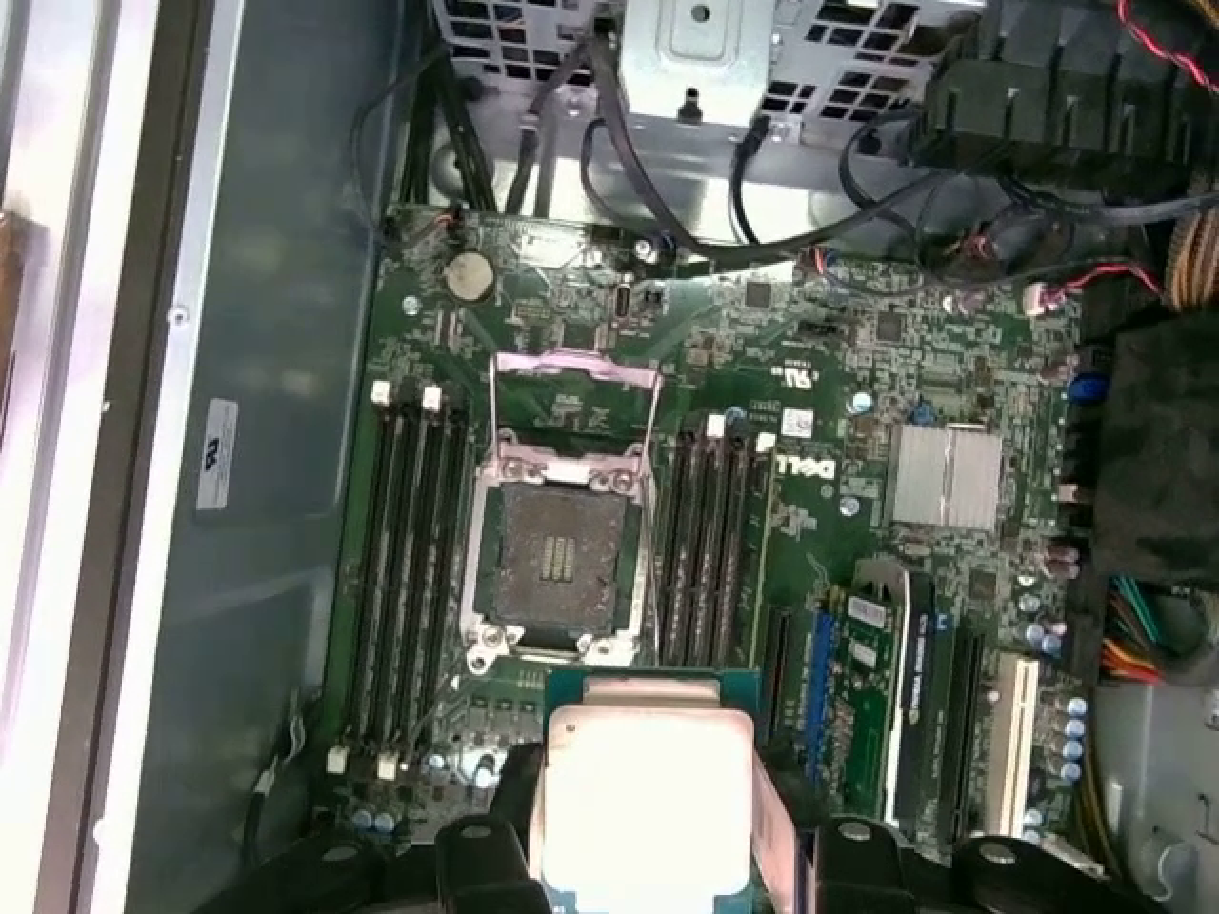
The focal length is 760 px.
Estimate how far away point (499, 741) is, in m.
0.316
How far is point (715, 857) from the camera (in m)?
0.153
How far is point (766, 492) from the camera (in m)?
0.318
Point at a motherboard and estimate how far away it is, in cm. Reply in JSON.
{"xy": [814, 480], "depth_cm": 32.4}
